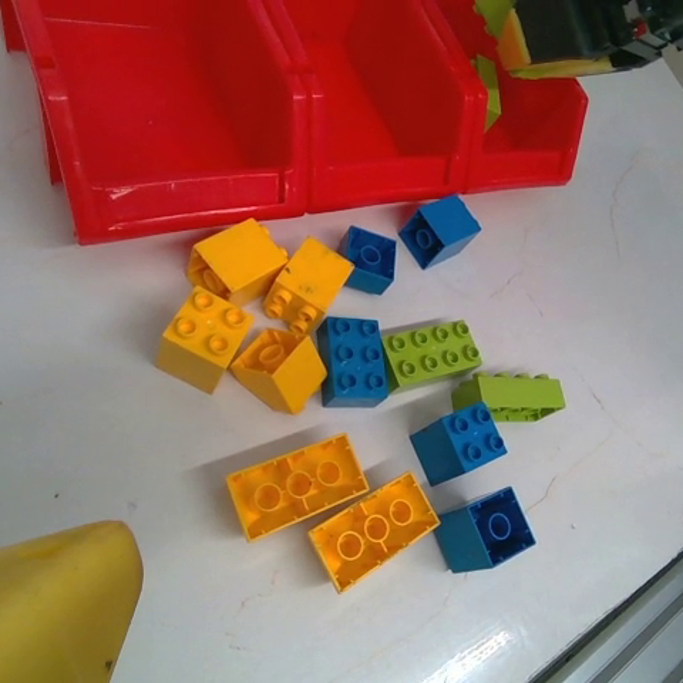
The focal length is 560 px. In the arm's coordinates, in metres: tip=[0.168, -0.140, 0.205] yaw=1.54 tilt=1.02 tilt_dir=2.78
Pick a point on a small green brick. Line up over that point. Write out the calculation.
Small green brick: at (427, 355)
Spot straight below the gripper: (216, 604)
Error right in the image ≈ 0.098 m
Error up in the image ≈ 0.135 m
Image right, in the arm's axes = (cos(yaw), sin(yaw)) = (cos(1.54), sin(1.54)) = (0.031, 1.000)
Image up, in the arm's axes = (-sin(yaw), cos(yaw)) = (-1.000, 0.031)
Move = error right × image right + error up × image up = 0.098 × (0.031, 1.000) + 0.135 × (-1.000, 0.031) = (-0.132, 0.102) m
New position = tip + move = (0.168, -0.140) + (-0.132, 0.102) = (0.036, -0.038) m
Length of the move = √((-0.132)² + 0.102²) = 0.167 m
Lined up before the move (within 0.02 m)? 0.167 ≥ 0.02, so no
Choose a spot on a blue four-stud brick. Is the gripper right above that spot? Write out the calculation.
Blue four-stud brick: at (352, 355)
Spot straight below the gripper: (216, 604)
Error right in the image ≈ 0.049 m
Error up in the image ≈ 0.124 m
Image right, in the arm's axes = (cos(yaw), sin(yaw)) = (cos(1.54), sin(1.54)) = (0.031, 1.000)
Image up, in the arm's axes = (-sin(yaw), cos(yaw)) = (-1.000, 0.031)
Move = error right × image right + error up × image up = 0.049 × (0.031, 1.000) + 0.124 × (-1.000, 0.031) = (-0.122, 0.053) m
New position = tip + move = (0.168, -0.140) + (-0.122, 0.053) = (0.046, -0.087) m
Length of the move = √((-0.122)² + 0.053²) = 0.133 m
Lined up (within 0.02 m)? 0.133 ≥ 0.02, so no
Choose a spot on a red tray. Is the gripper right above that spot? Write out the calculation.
Red tray: at (197, 113)
Spot straight below the gripper: (216, 604)
Error right in the image ≈ -0.056 m
Error up in the image ≈ 0.278 m
Image right, in the arm's axes = (cos(yaw), sin(yaw)) = (cos(1.54), sin(1.54)) = (0.031, 1.000)
Image up, in the arm's axes = (-sin(yaw), cos(yaw)) = (-1.000, 0.031)
Move = error right × image right + error up × image up = -0.056 × (0.031, 1.000) + 0.278 × (-1.000, 0.031) = (-0.280, -0.047) m
New position = tip + move = (0.168, -0.140) + (-0.280, -0.047) = (-0.112, -0.187) m
Length of the move = √((-0.280)² + (-0.047)²) = 0.284 m
Lined up (within 0.02 m)? 0.284 ≥ 0.02, so no
